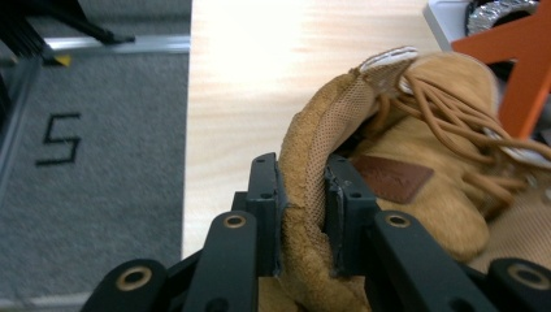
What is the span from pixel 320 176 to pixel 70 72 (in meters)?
1.322

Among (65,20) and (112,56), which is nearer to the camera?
(65,20)

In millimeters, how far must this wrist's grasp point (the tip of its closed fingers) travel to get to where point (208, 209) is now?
130

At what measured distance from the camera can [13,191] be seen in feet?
2.839

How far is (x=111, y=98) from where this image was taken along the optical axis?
1.044 m

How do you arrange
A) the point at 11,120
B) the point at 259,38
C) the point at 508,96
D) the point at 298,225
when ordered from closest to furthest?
the point at 298,225, the point at 508,96, the point at 259,38, the point at 11,120

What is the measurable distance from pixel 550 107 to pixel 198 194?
340 millimetres

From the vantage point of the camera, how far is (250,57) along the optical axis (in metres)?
0.300

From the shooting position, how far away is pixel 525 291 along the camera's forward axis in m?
0.052

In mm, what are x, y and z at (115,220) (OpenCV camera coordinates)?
(-485, 193, 847)

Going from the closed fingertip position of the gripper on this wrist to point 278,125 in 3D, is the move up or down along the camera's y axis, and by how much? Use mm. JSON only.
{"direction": "up", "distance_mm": 36}

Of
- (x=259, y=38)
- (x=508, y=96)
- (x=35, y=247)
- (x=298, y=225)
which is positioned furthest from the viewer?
(x=35, y=247)

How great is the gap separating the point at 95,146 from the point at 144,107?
214mm

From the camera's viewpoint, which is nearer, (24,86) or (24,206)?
(24,206)

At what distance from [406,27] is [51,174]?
1.063 metres

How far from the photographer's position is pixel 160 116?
1.023 metres

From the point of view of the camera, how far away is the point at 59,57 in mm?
1108

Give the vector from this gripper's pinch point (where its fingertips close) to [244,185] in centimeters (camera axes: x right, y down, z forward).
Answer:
(-3.5, 1.6, 12.0)

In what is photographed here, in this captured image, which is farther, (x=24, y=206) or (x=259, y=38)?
(x=24, y=206)

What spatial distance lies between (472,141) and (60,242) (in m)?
1.017

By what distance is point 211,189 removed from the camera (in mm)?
230

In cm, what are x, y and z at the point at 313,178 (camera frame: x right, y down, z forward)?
(1.3, 0.7, 9.3)

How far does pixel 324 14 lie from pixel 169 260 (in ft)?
2.490

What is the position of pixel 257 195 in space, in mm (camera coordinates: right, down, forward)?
(-5, 11, 80)

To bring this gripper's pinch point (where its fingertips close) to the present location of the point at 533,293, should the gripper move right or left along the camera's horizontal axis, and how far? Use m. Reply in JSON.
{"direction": "right", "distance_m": 0.038}

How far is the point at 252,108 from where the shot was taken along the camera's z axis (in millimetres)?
270

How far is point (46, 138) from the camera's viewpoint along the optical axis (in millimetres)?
953
